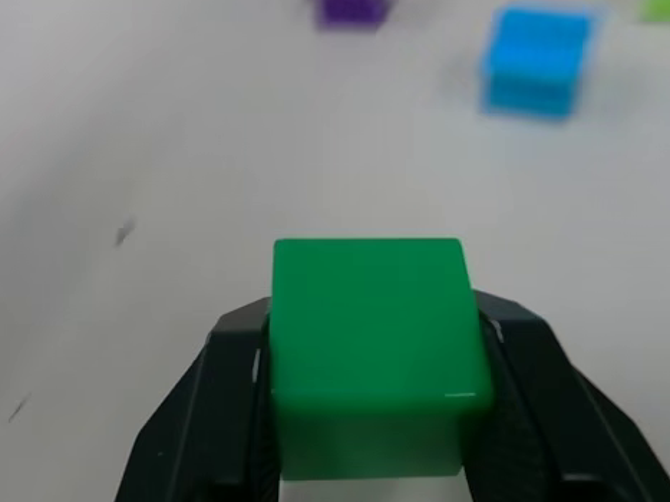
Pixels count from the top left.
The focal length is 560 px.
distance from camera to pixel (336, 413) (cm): 7
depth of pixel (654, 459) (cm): 6
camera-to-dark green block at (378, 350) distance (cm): 7
